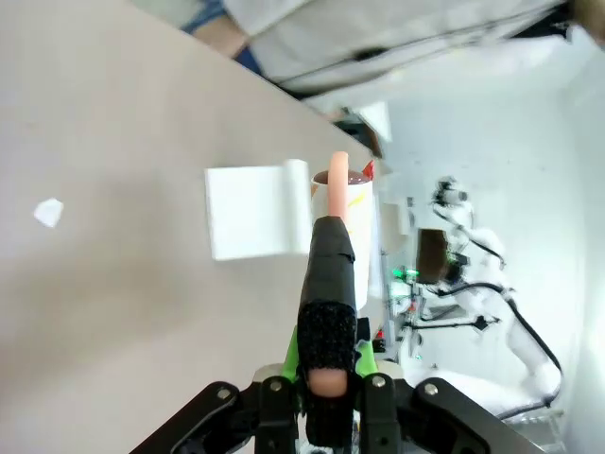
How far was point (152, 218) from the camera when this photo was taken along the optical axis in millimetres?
295

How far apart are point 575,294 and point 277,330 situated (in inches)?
159.92

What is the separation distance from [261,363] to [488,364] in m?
3.791

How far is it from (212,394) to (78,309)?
0.610 ft

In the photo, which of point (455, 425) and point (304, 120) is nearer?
point (455, 425)

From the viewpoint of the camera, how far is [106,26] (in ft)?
0.765

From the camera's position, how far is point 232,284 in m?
0.399

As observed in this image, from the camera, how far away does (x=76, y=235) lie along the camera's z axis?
220 millimetres

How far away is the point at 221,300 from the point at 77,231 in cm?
19.3

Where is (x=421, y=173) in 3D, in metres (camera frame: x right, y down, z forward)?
(1.367, -0.675, 3.753)

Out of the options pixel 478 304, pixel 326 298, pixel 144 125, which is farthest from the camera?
pixel 478 304

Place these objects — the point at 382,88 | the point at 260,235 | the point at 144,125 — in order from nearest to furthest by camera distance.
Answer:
the point at 144,125
the point at 260,235
the point at 382,88

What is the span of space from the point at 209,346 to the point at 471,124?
3961 millimetres

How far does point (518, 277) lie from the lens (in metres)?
3.310

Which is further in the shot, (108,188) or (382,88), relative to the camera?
(382,88)

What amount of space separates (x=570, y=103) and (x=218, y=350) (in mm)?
4134

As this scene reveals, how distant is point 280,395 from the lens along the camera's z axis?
0.098 metres

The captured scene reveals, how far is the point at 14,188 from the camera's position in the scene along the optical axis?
0.172 m

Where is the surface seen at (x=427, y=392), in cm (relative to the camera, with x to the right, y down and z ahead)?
(3.9, 5.0, 9.5)

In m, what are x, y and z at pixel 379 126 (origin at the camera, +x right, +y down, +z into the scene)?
(0.333, -0.458, 1.409)

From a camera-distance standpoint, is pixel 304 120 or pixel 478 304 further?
pixel 478 304

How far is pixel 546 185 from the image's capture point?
10.234ft

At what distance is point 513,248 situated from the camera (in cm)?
332.7
